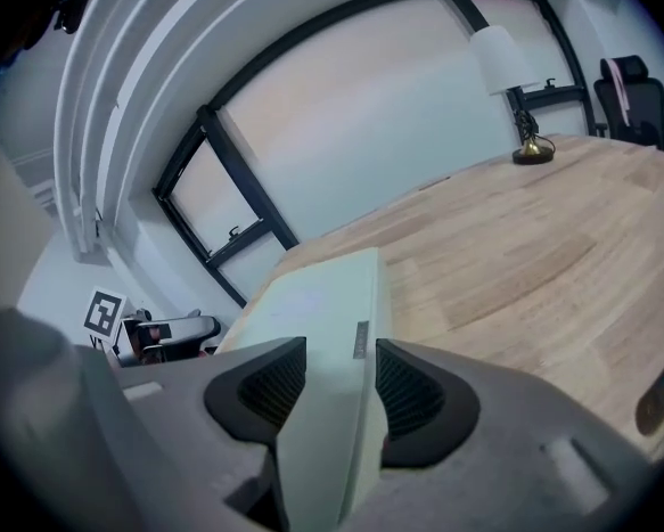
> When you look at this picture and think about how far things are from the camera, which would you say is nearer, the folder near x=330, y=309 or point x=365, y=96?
folder near x=330, y=309
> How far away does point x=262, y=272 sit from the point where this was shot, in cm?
138
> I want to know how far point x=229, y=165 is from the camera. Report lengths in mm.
865
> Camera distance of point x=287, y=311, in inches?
8
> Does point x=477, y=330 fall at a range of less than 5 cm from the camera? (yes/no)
no
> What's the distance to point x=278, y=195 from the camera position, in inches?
40
